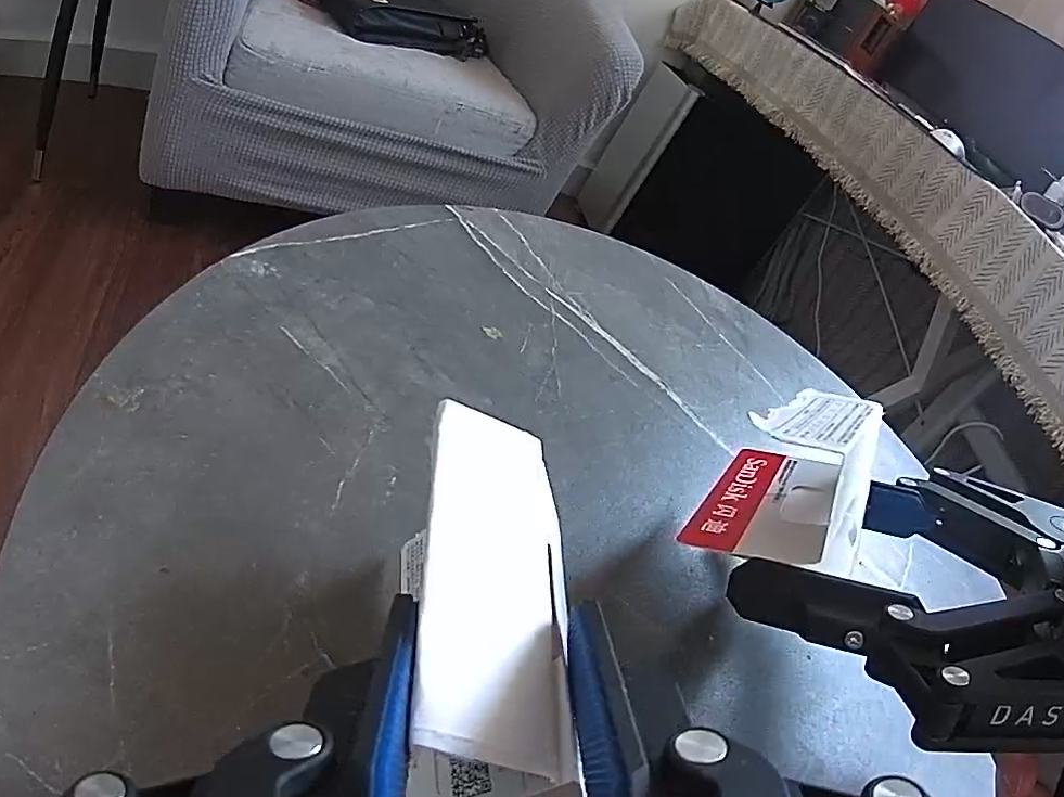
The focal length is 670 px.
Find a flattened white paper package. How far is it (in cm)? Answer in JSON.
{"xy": [490, 599], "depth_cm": 11.0}
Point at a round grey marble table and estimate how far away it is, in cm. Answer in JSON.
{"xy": [284, 436], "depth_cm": 18.1}
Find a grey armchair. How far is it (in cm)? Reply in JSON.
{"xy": [382, 56], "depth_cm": 87.5}
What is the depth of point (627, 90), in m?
0.898
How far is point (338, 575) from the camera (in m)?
0.162
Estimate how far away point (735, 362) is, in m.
0.334
